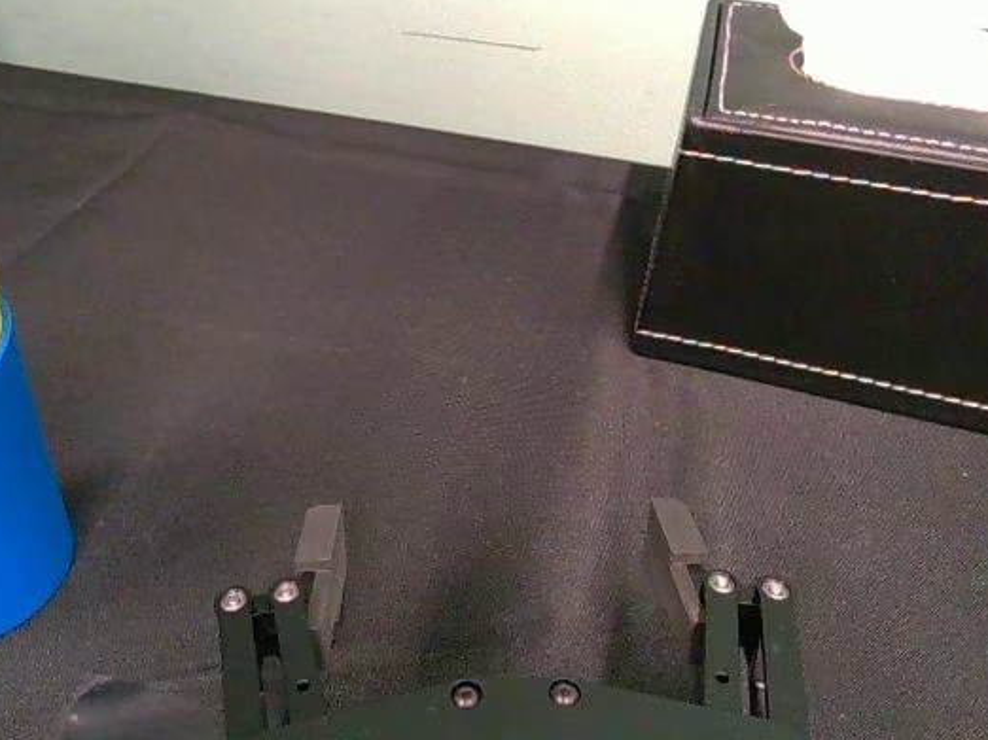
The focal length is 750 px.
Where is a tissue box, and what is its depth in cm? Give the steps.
Pixel: (850, 246)
Edge pixels: (837, 396), (905, 103)
Size in the image = sqrt((905 - 837)**2 + (396 - 103)**2) = 301 px
True size ~ 10.0 cm
Depth = focal length * true size / size in the image = 750 * 10.0 / 301 = 24.9 cm
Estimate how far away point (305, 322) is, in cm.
29.0
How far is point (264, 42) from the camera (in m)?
0.709
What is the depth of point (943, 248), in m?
0.218
